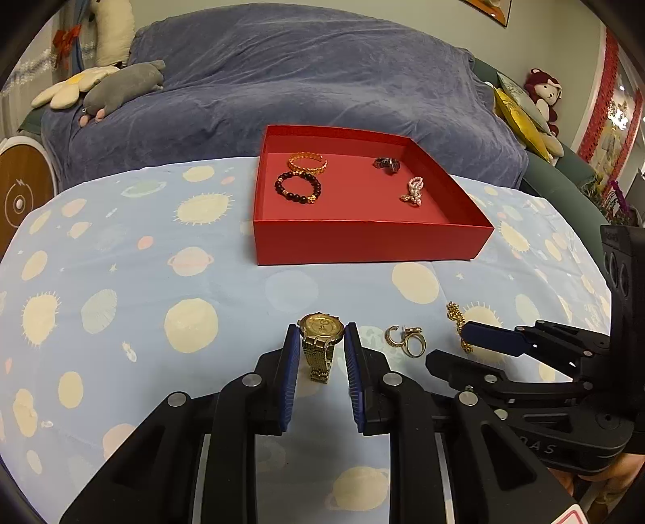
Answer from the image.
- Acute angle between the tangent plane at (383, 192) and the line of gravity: 89°
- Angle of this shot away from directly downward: 42°
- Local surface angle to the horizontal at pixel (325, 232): 89°
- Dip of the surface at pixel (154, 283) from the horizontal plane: 0°
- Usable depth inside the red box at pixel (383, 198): 0.05 metres
